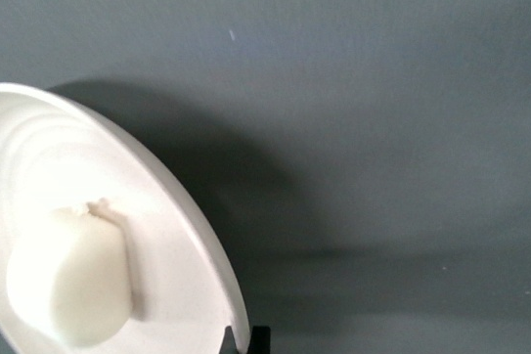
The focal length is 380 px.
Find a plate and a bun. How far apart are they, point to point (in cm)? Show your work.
Plate: pixel (174, 268), depth ≈ 16.7 cm
Bun: pixel (71, 278), depth ≈ 15.8 cm
Offset across the image ≈ 4.1 cm
Depth offset = 16.7 - 15.8 = 0.9 cm
Total distance = sqrt(offset across the image^2 + depth offset^2) = sqrt(4.1^2 + 0.9^2) = 4.2 cm
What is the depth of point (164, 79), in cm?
15.0
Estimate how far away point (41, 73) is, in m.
0.160
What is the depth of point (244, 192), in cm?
16.9
